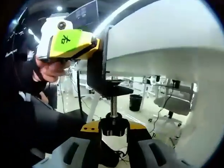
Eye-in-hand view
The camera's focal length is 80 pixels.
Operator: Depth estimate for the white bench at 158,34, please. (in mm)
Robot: 17 millimetres
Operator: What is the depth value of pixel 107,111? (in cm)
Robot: 126.9 centimetres
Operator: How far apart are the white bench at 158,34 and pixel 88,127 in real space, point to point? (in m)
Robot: 0.101 metres
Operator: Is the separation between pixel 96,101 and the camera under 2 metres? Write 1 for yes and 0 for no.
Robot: 1
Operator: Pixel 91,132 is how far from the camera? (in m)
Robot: 0.068 metres
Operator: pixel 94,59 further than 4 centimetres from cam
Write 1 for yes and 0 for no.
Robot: 1
